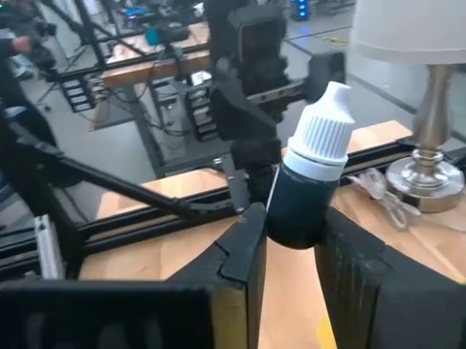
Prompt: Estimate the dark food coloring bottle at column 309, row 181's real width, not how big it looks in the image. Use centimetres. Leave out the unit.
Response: 1.7

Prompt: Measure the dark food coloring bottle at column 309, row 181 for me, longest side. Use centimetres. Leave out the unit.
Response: 5.1

